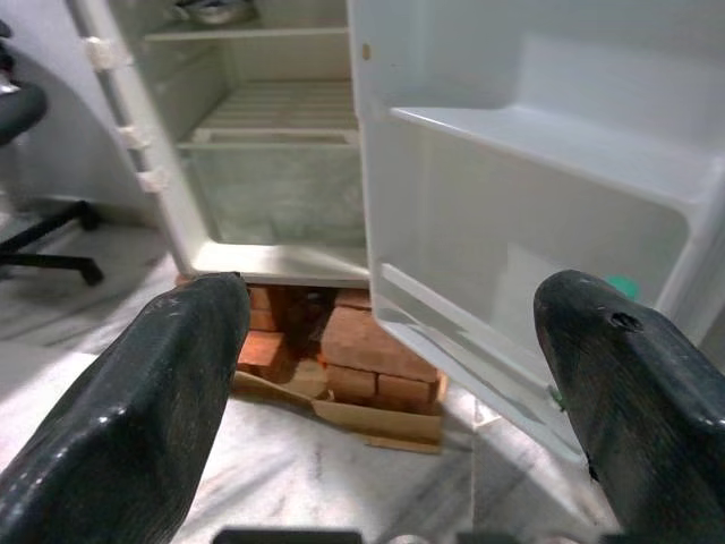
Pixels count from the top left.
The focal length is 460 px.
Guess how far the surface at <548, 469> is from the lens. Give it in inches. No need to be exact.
33
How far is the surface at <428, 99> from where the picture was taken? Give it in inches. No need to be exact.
19
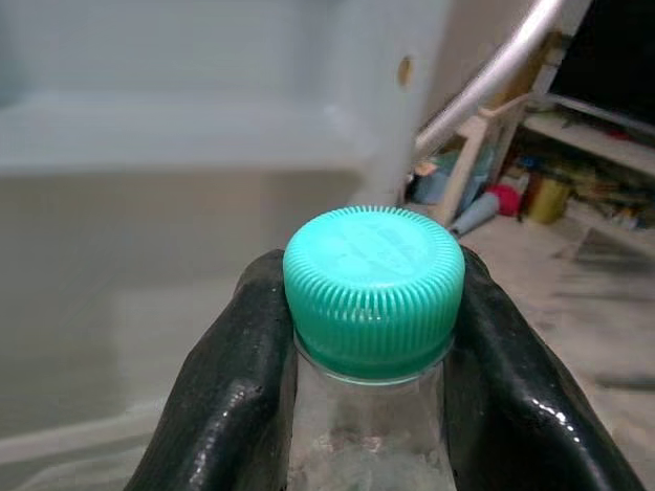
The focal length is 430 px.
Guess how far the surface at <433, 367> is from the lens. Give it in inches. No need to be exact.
3
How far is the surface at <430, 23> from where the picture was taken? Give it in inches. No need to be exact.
9
